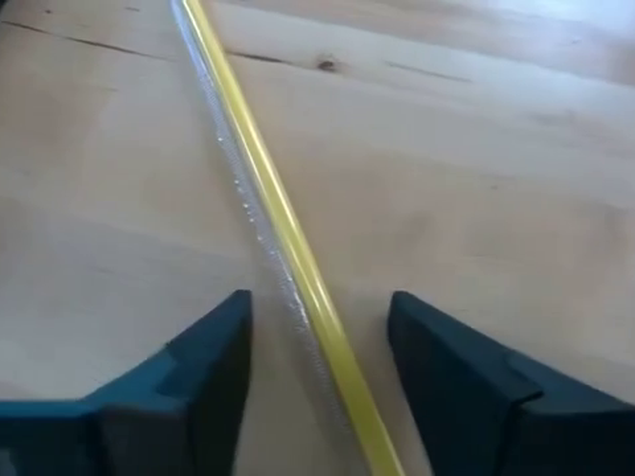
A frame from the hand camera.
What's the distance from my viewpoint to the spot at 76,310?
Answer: The depth is 10.4 cm.
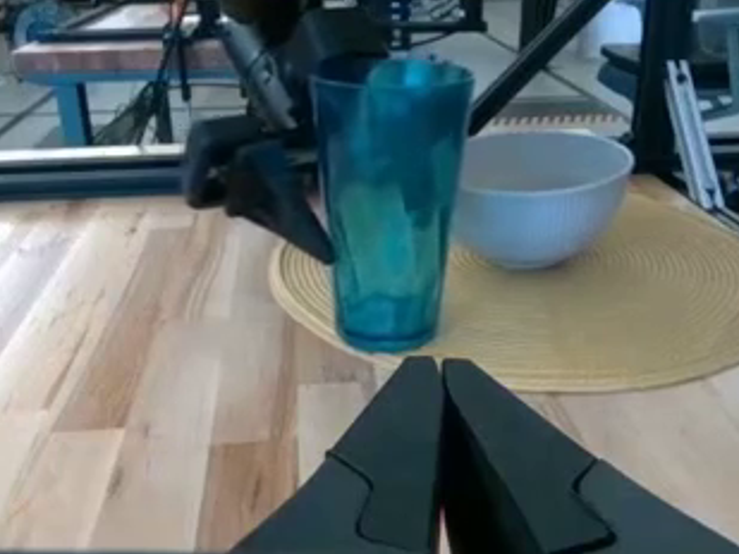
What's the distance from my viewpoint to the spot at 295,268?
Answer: The depth is 58.6 cm.
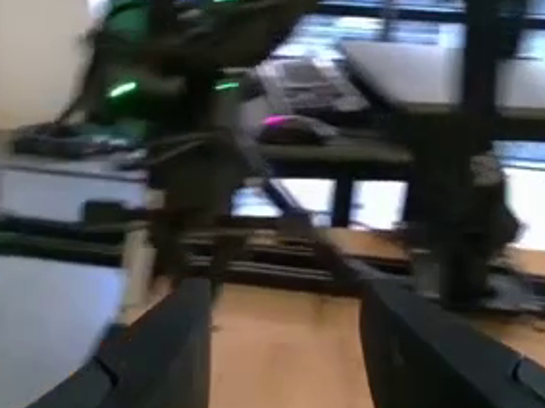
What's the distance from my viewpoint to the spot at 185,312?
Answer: The depth is 8.9 cm.
